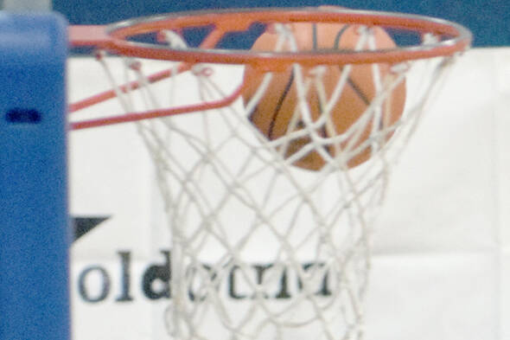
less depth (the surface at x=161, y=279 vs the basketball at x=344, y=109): The basketball at x=344, y=109.
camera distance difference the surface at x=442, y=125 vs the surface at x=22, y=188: 0.83 m.
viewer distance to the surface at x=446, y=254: 1.94 m.
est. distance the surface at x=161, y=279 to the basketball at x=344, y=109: 0.59 m.
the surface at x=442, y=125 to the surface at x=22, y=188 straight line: 1.03 m.
